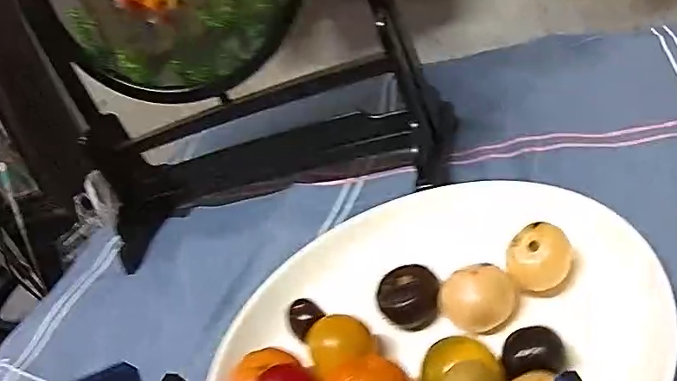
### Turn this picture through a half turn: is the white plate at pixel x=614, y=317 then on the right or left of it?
left

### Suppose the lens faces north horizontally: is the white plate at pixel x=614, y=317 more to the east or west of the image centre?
east

